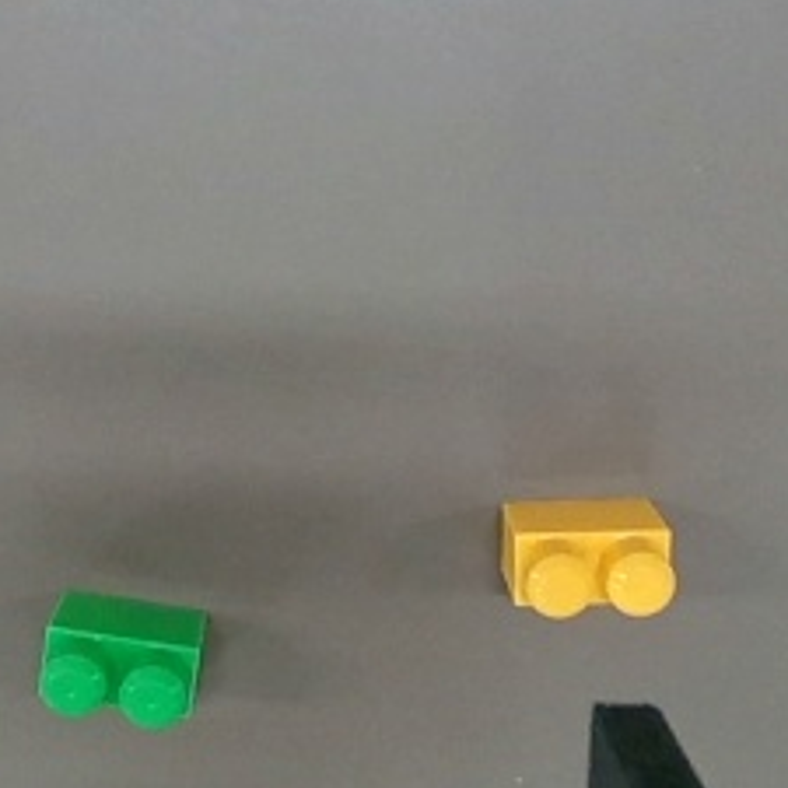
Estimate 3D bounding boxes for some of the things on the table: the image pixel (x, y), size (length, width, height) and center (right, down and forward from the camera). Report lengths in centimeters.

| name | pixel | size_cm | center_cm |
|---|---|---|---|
| yellow toy brick | [558, 558] | [6.5, 3.0, 5.1] | [7.5, 6.2, 56.9] |
| green toy brick | [145, 660] | [6.3, 3.2, 5.2] | [-11.1, 10.5, 56.7] |

